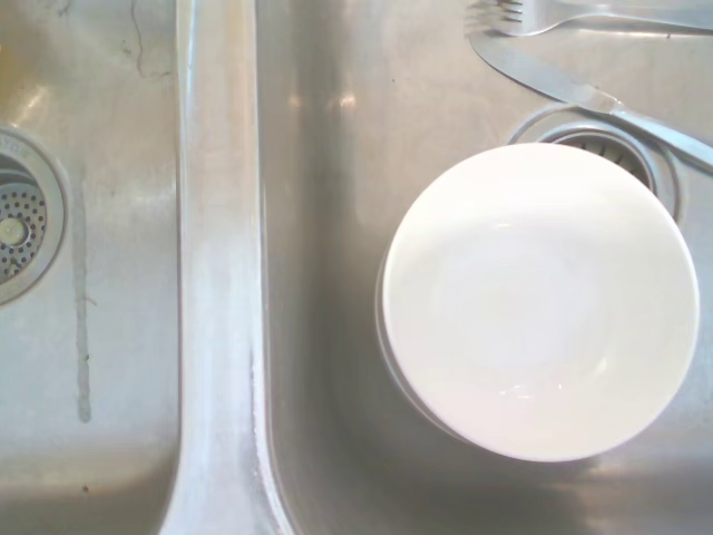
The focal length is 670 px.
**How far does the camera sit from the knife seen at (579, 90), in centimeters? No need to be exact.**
The knife seen at (579, 90) sits about 44 cm away.

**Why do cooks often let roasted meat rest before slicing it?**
Resting helps the meat hold on to its juices when it is cut.

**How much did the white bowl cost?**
Can't tell from the photo.

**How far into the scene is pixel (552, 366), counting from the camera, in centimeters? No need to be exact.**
Approximately 33 cm.

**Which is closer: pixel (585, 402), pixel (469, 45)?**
It looks like pixel (585, 402) is nearer.

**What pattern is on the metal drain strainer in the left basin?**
Small round holes

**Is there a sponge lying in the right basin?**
No, no sponge is visible.

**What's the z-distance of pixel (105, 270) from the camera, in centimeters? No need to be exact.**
The camera is 44 cm from pixel (105, 270).

